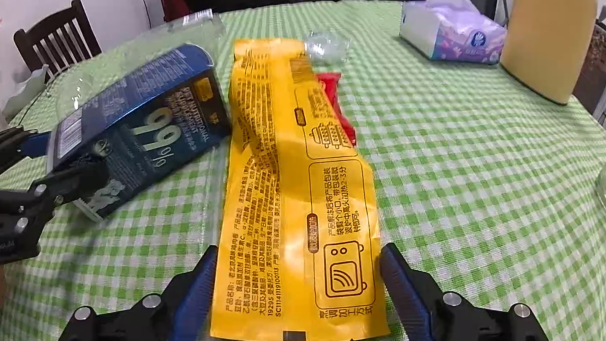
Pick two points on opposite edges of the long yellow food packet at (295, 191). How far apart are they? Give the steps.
True size ≈ 8.1 cm
Edge pixels: (226, 188), (375, 195)
Apparent size = √((375 − 226)² + (195 − 188)²) = 149 px
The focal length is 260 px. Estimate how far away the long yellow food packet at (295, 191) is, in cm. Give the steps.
Distance from the camera = focal length × true size ÷ apparent size = 260 × 8.1 ÷ 149 = 14.1 cm
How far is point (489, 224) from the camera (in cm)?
13.1
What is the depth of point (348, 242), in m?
0.122
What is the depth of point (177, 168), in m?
0.176
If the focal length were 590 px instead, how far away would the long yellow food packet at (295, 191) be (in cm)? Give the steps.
Distance from the camera = focal length × true size ÷ apparent size = 590 × 8.1 ÷ 149 = 32.1 cm
